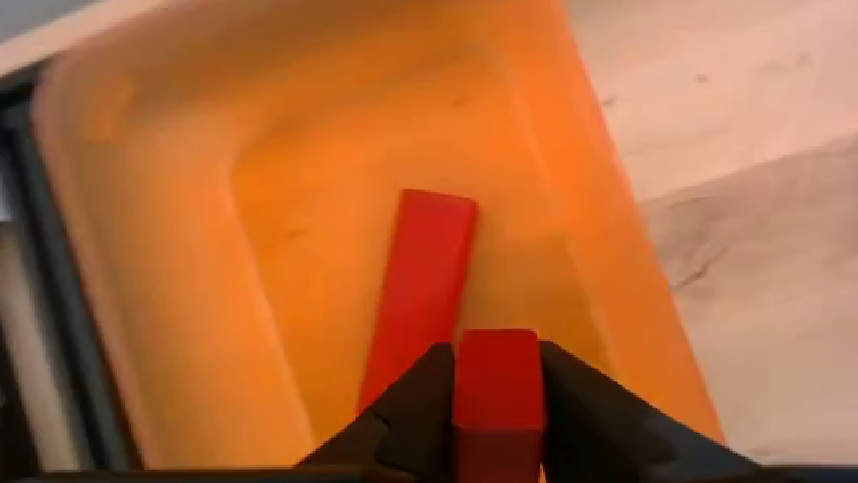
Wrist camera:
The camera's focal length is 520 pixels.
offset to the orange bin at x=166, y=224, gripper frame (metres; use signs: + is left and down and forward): (+0.108, -0.011, +0.081)
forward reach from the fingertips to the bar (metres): 0.060
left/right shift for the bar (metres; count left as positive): +0.017
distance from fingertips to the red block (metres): 0.023
